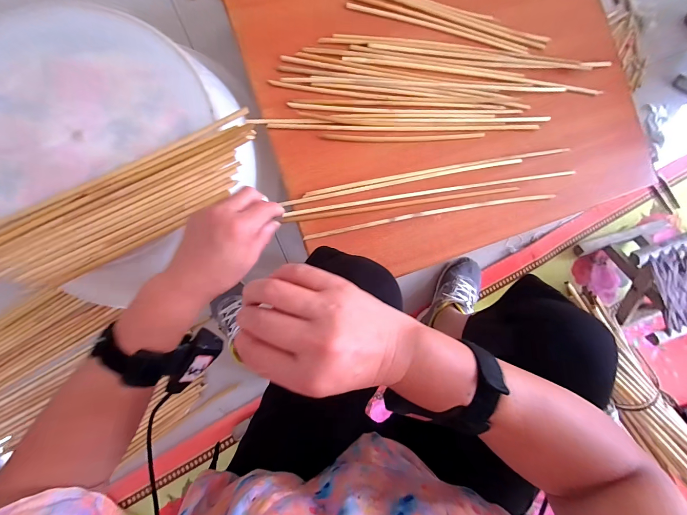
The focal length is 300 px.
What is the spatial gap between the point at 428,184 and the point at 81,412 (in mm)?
530

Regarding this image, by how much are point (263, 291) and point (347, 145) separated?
38.5 centimetres

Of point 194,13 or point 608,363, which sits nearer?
point 608,363

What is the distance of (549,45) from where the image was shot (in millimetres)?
572

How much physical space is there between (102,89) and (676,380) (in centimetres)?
147.0

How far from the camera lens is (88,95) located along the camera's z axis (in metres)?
0.396

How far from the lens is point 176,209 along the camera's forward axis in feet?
1.271

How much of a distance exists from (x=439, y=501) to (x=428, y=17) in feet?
2.290

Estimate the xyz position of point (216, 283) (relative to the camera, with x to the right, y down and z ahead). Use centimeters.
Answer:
(-12.2, 2.5, 28.8)

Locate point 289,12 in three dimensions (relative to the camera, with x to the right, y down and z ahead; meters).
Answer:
(-0.089, -0.403, 0.495)

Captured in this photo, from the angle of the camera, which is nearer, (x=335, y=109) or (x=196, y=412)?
(x=335, y=109)

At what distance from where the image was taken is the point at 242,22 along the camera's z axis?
482 mm

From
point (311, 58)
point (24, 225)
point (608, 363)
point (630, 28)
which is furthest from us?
point (630, 28)

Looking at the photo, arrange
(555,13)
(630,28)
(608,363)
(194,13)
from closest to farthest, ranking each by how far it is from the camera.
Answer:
(608,363) → (555,13) → (194,13) → (630,28)

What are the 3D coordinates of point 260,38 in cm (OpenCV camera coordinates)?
(-13.5, -35.5, 48.8)

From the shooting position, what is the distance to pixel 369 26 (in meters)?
0.527

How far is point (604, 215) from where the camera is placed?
2.770ft

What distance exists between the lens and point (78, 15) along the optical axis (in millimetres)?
380

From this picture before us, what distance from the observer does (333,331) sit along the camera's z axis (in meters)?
0.184

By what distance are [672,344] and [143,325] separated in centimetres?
126.9

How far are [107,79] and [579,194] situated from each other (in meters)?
0.795

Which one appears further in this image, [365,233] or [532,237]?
[532,237]

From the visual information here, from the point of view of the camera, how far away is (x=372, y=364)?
0.684ft
